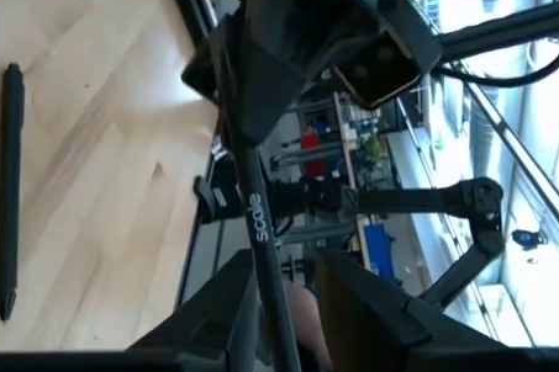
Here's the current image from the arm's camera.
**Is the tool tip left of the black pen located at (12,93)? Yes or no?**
no

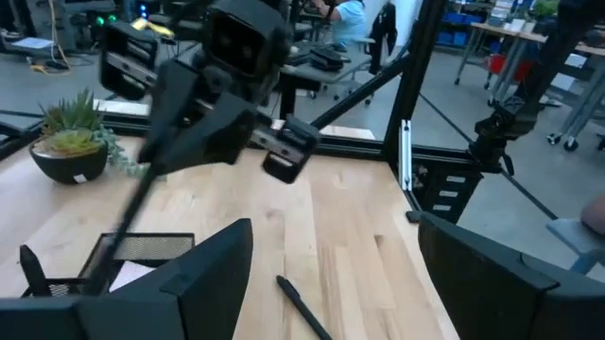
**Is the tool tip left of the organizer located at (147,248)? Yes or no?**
no

